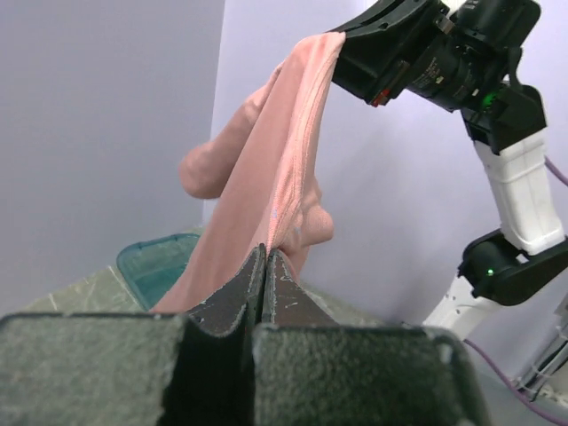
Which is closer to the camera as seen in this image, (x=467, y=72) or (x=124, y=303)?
(x=467, y=72)

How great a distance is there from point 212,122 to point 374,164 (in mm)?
508

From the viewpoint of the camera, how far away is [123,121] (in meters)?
0.792

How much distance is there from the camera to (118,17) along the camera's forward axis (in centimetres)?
69.1

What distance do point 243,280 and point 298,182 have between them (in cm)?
6.1

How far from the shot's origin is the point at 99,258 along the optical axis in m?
0.879

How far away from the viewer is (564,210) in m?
0.665

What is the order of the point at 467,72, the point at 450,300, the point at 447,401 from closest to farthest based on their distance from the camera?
the point at 447,401 < the point at 467,72 < the point at 450,300

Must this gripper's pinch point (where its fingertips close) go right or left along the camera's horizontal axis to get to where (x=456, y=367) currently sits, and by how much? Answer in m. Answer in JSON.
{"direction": "right", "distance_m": 0.022}

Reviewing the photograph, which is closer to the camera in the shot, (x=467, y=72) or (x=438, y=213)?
(x=467, y=72)

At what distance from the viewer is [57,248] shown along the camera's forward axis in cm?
76.6

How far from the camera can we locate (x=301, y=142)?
0.155m

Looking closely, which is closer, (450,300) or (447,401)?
(447,401)

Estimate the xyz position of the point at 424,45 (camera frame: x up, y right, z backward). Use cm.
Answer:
(15.8, 13.2, -32.1)

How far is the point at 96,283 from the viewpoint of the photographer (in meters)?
0.843

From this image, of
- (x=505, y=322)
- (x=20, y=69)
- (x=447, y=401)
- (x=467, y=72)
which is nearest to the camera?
(x=447, y=401)

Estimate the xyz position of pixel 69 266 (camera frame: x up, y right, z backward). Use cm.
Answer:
(-12.1, -50.2, -81.1)

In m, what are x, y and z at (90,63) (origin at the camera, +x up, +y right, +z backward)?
(0.299, -0.380, -0.678)

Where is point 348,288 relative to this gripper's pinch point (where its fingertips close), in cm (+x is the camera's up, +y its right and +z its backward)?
(-18.9, 19.0, -82.5)

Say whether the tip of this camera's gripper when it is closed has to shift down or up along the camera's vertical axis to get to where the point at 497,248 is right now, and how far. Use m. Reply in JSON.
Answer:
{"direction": "down", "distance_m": 0.031}

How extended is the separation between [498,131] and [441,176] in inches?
15.88

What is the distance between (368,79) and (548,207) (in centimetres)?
30.9

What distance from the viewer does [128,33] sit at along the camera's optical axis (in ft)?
2.365

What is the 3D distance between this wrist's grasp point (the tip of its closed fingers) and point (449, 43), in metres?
0.315

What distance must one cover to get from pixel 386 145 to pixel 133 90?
0.593 meters

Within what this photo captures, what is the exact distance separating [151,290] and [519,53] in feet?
2.757

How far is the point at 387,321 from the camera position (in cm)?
94.1
